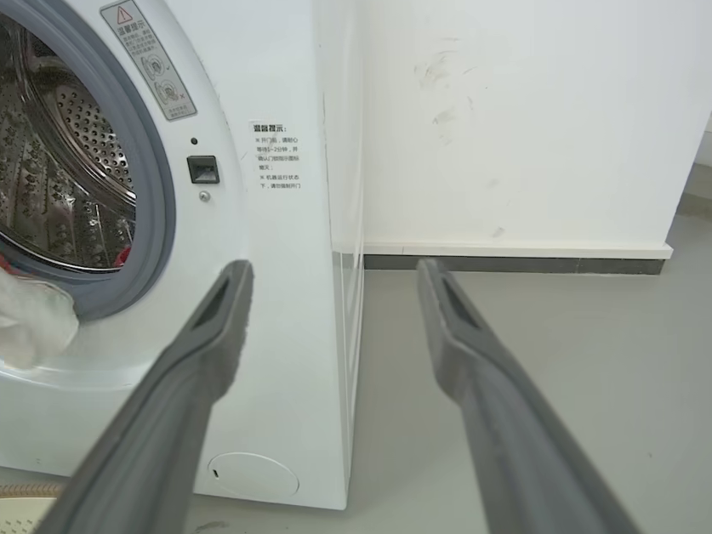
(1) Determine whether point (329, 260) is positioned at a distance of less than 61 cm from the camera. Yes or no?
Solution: Yes
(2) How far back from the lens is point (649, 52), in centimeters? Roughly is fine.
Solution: 74 cm or so.
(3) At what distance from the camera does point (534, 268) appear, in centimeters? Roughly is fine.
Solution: Depth: 101 cm.
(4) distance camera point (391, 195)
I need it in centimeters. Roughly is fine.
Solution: Around 94 cm.
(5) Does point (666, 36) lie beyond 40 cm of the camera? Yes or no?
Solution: Yes
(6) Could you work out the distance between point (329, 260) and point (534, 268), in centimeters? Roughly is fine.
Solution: ~80 cm
